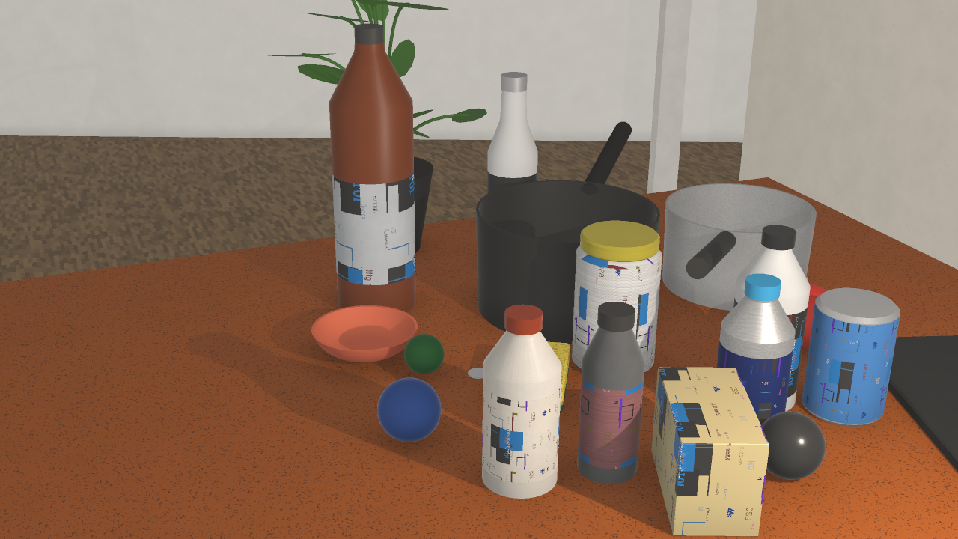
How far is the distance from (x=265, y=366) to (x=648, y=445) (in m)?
0.393

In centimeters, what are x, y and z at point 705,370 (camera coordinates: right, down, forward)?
(19.2, 8.5, 96.1)

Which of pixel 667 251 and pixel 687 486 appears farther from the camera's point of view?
pixel 667 251

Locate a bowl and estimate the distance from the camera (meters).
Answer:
[364,332], 1.199 meters

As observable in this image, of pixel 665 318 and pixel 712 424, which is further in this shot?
pixel 665 318

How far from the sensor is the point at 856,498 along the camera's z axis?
934 mm

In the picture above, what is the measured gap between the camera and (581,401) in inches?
37.20

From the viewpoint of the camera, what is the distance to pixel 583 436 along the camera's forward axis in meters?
0.949

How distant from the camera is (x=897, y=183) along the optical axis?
2547mm

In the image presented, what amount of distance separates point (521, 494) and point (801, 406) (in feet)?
1.023

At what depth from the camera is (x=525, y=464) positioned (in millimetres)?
917

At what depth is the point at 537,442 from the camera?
2.991 ft

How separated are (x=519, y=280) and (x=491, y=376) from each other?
29.1 centimetres

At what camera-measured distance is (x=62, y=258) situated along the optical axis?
305.8 cm

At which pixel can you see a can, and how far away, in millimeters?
(850, 356), 1010 millimeters

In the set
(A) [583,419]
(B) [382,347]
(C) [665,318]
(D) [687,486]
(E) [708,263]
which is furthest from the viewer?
(C) [665,318]

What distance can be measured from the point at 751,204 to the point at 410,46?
462 mm

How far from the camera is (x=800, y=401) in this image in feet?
3.550

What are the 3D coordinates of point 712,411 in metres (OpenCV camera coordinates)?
(0.184, 0.112, 0.897)
